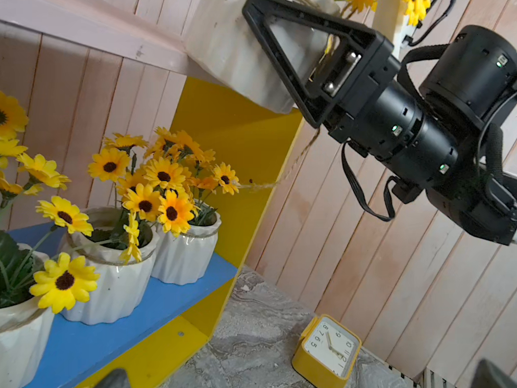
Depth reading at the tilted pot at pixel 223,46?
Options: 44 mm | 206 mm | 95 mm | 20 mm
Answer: 206 mm
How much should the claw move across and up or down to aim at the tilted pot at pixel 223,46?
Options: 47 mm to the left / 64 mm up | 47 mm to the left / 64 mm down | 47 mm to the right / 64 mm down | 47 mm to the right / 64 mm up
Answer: 47 mm to the left / 64 mm up
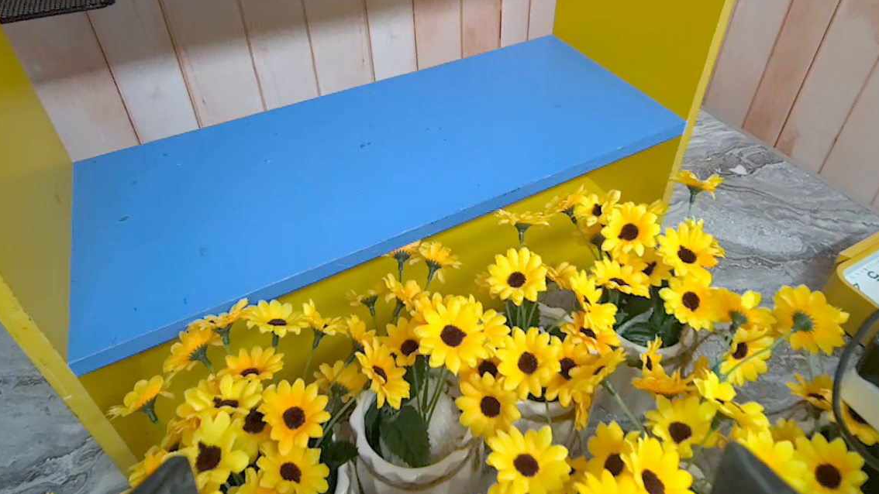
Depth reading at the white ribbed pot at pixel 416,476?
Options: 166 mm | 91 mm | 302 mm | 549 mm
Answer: 302 mm
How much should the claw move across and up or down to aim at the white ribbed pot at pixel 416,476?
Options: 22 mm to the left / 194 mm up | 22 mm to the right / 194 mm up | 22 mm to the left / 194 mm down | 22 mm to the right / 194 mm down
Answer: 22 mm to the left / 194 mm down
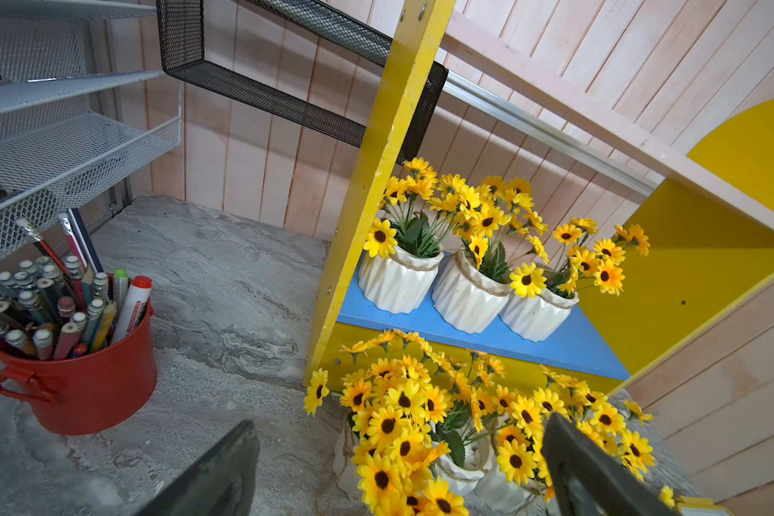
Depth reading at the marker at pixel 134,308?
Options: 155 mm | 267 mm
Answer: 267 mm
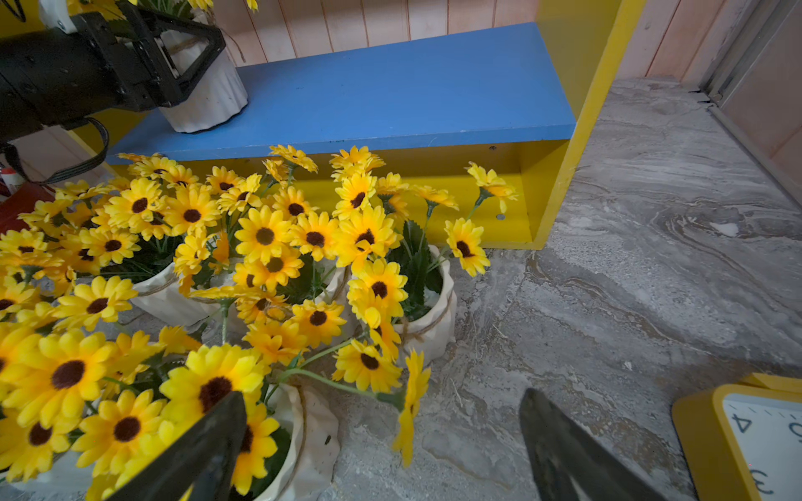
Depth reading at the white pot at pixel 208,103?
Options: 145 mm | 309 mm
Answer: 309 mm
